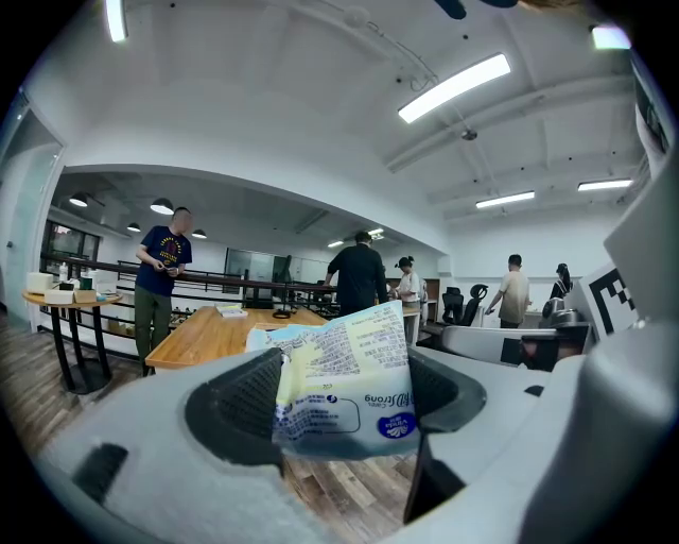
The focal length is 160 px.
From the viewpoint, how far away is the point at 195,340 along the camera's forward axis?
0.541 meters

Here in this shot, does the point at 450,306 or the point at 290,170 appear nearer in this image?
the point at 290,170

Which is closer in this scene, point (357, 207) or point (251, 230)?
point (357, 207)

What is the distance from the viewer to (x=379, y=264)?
177.1 cm

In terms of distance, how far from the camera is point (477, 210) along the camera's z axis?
10.584 ft

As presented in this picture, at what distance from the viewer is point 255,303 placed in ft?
5.420

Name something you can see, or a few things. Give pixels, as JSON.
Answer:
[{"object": "packet", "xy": [345, 388]}]

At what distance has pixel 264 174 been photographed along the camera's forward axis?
1639 mm

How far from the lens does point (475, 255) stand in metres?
3.595

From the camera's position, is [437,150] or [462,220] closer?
[437,150]

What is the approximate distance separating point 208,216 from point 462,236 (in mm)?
8614

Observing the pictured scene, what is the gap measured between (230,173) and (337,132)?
6.134 feet

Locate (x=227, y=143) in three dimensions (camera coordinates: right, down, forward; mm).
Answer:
(-1312, -1507, 1378)

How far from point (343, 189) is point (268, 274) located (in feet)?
18.681

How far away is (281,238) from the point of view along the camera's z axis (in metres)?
6.484

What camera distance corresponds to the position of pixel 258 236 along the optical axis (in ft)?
19.732

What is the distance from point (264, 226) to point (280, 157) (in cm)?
495.9

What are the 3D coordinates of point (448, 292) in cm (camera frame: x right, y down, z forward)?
(240.1, 47.8, 309.1)
